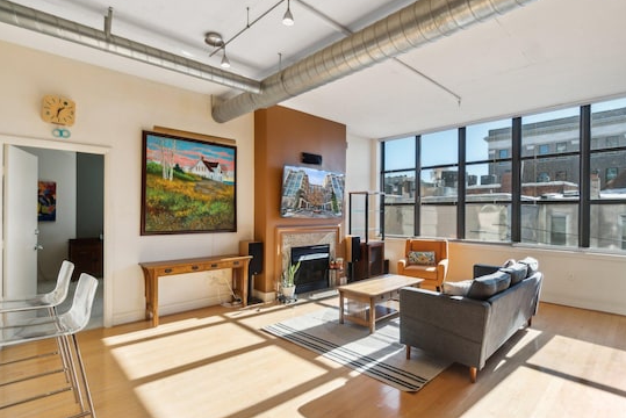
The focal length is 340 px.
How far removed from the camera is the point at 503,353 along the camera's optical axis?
3378 millimetres

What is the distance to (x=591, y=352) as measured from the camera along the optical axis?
3.34m

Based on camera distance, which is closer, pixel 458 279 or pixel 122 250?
pixel 122 250

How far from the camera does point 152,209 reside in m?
4.66

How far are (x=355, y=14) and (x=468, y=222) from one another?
4.78 metres

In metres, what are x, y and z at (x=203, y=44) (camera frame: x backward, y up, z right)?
(-3.64, 1.72, -1.13)

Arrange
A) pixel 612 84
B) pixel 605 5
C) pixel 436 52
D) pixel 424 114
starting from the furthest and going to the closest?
pixel 424 114, pixel 612 84, pixel 436 52, pixel 605 5

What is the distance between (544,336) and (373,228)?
4358mm

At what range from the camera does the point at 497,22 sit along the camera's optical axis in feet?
9.74

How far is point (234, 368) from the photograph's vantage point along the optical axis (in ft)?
10.4

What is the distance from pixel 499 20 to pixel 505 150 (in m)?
3.55

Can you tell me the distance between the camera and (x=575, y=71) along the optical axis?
156 inches

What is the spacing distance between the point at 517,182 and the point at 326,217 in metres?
3.41

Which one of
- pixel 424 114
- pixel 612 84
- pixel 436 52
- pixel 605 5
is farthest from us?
pixel 424 114

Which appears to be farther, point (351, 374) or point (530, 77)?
point (530, 77)

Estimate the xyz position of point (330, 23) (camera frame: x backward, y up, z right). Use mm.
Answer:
(-3109, 1688, 166)

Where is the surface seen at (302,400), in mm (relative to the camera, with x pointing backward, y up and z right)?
(-2634, -1486, -76)

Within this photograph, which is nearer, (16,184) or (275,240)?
(16,184)

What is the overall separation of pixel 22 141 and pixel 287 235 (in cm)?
348

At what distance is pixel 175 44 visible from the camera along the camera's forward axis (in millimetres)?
3628

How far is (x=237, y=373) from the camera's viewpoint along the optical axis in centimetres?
307

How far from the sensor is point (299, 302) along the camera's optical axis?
5340 mm

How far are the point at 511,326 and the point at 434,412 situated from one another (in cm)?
151
